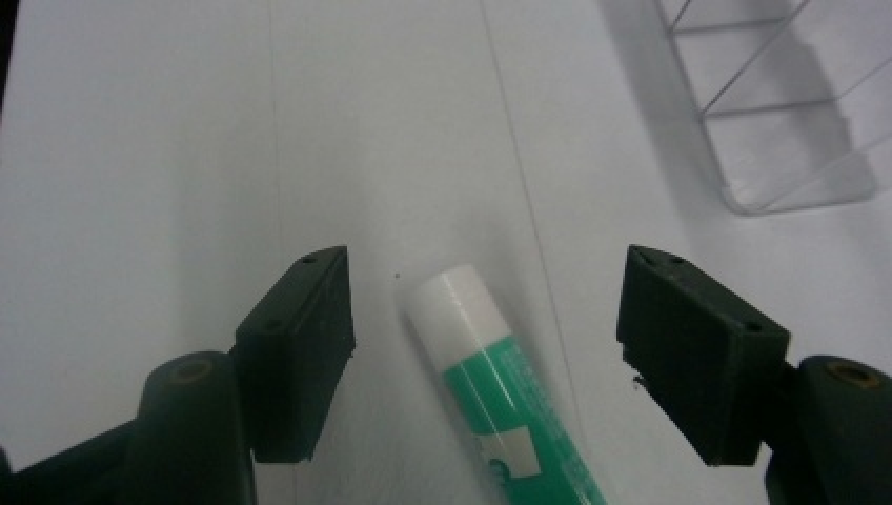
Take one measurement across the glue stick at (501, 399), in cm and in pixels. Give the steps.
True size: about 2.3 cm
Edges: (465, 420), (537, 380)
Size in pixels = sqrt((537 - 465)^2 + (420 - 380)^2) = 82 px
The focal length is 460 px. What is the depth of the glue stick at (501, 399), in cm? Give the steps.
Depth = focal length * true size / size in pixels = 460 * 2.3 / 82 = 12.9 cm
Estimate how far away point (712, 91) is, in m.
0.183
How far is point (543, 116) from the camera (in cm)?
17.9
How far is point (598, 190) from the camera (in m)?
0.171
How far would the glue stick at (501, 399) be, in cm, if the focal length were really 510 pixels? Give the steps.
Depth = focal length * true size / size in pixels = 510 * 2.3 / 82 = 14.3 cm
